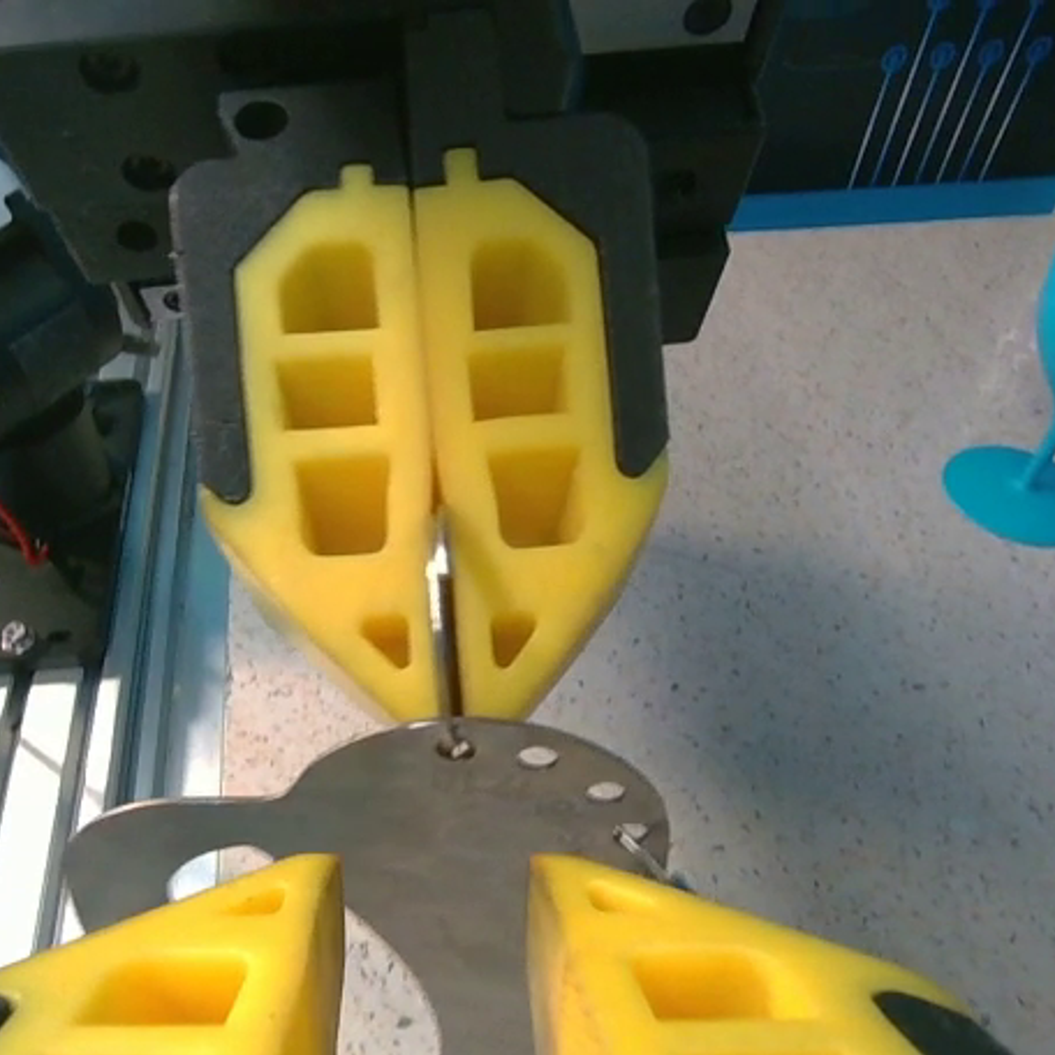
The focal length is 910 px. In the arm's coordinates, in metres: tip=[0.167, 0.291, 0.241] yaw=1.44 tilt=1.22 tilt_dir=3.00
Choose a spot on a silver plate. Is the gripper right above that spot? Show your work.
Silver plate: at (436, 834)
Going straight down, the gripper lands at: (432, 983)
Offset right in the image ≈ 0.000 m
Offset up in the image ≈ 0.010 m
Image right, in the arm's axes = (cos(yaw), sin(yaw)) = (cos(1.44), sin(1.44)) = (0.130, 0.991)
Image up, in the arm's axes = (-sin(yaw), cos(yaw)) = (-0.991, 0.130)
Move = offset right × image right + offset up × image up = 0.000 × (0.130, 0.991) + 0.010 × (-0.991, 0.130) = (-0.010, 0.001) m
New position = tip + move = (0.167, 0.291) + (-0.010, 0.001) = (0.157, 0.292) m
Distance to move = √((-0.010)² + 0.001²) = 0.010 m
Lined up (within 0.02 m)? 0.010 < 0.02, so yes
